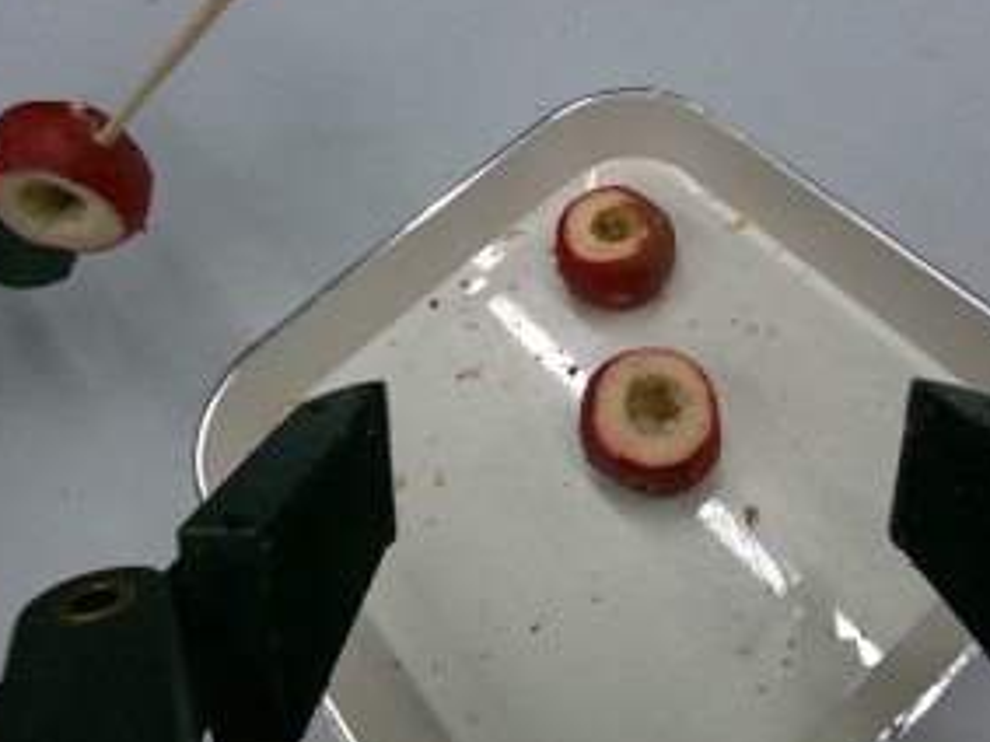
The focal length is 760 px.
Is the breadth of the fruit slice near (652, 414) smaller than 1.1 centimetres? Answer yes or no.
No.
